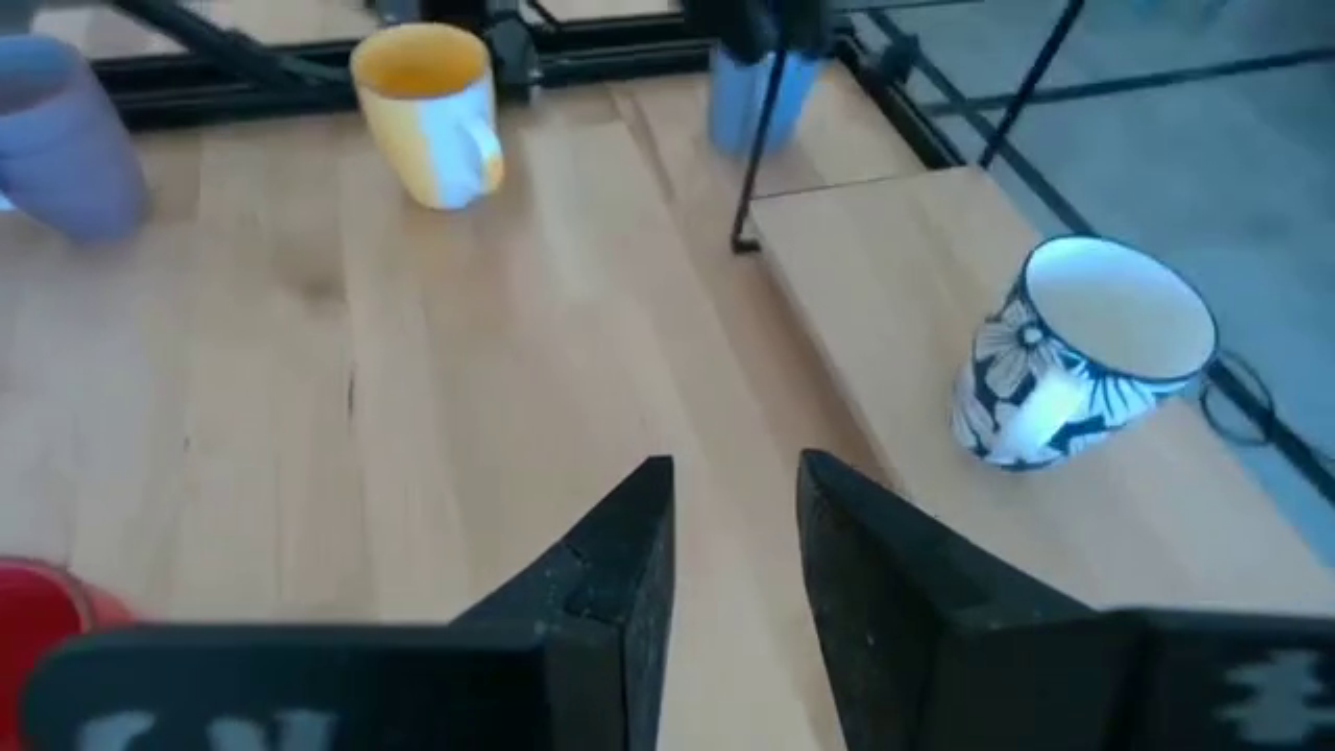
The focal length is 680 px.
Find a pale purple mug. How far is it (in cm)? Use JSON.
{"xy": [71, 174], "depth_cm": 41.0}
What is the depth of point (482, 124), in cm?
43.8
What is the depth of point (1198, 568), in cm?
34.4
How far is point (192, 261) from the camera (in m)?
0.453
